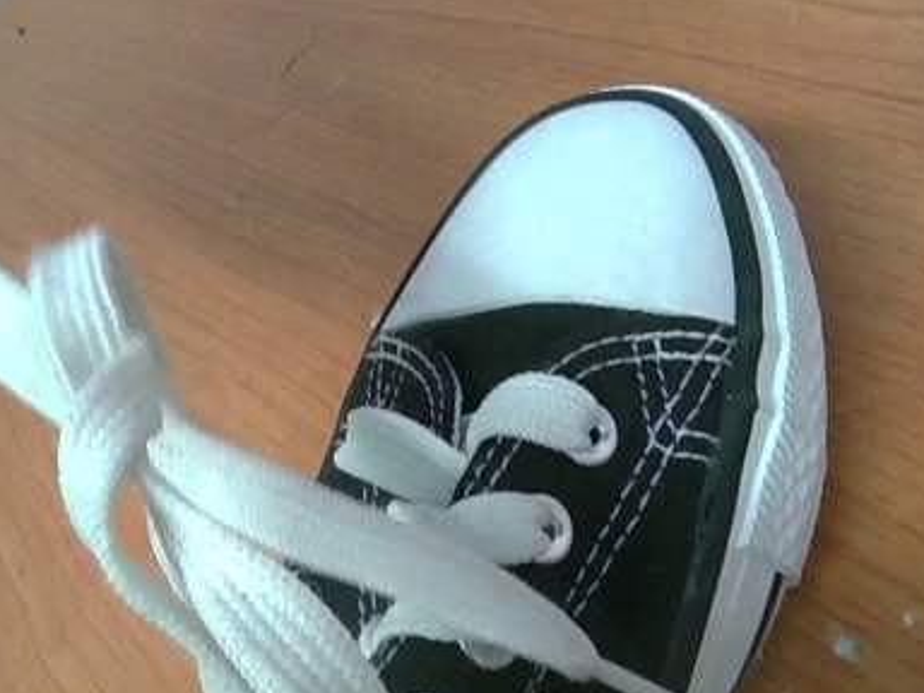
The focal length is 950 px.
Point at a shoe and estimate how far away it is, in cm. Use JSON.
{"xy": [595, 354], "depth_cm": 13.8}
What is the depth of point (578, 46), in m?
0.238
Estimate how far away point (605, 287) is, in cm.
14.3
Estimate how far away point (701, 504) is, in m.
0.131
